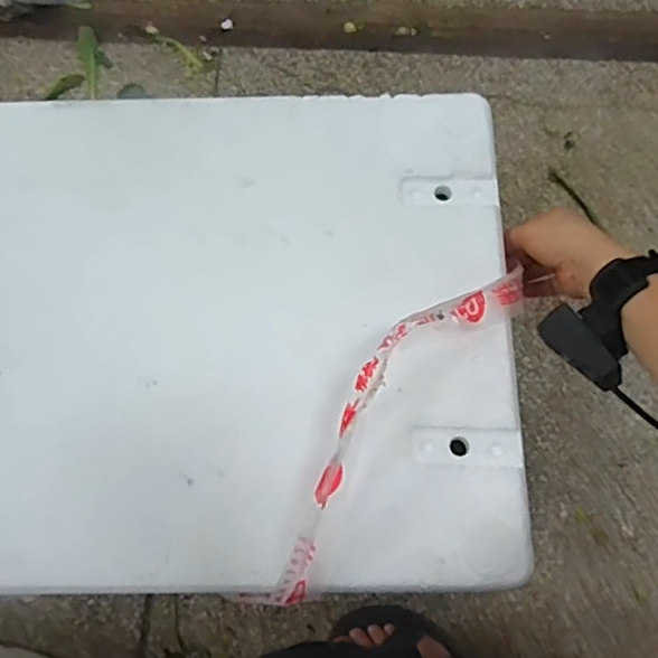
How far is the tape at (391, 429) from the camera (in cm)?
46.9
